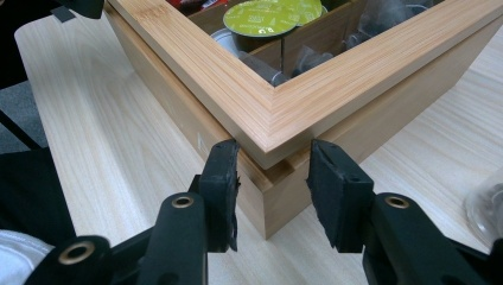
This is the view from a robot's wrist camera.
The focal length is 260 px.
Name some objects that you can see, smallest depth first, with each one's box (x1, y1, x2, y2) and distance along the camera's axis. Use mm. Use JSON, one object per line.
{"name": "wooden box", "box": [106, 0, 503, 238], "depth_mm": 119}
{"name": "clear plastic wrapper", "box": [465, 167, 503, 247], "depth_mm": 172}
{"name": "clear plastic wrapper", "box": [292, 46, 333, 77], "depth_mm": 196}

